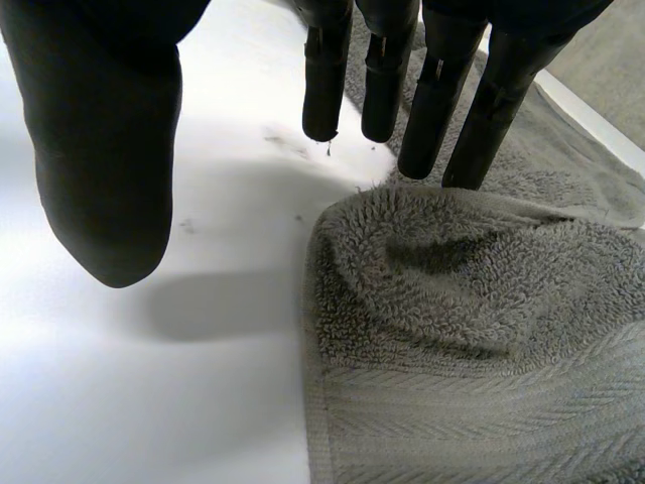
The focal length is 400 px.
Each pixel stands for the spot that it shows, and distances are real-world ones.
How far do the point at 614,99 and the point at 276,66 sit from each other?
2.290ft

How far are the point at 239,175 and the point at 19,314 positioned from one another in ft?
0.34

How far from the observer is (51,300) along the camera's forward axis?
13.7 cm

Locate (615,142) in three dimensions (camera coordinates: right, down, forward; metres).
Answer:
(0.456, -0.148, 0.605)

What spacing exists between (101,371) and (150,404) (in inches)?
0.78

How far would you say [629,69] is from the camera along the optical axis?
2.199 feet

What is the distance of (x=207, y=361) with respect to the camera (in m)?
0.14

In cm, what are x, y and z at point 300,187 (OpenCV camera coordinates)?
(-0.9, -2.7, 20.5)

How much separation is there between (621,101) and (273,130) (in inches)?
28.76

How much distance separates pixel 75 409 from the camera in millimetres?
121

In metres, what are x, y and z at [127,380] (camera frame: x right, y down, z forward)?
(-0.063, 0.047, 0.130)

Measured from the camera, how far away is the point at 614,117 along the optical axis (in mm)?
684

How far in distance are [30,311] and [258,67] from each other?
0.648 ft

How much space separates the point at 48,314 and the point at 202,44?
196mm

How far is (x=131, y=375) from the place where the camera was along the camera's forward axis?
13.1 centimetres

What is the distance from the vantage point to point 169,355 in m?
0.14

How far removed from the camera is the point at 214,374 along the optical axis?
0.14m

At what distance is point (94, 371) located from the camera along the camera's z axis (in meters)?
0.13
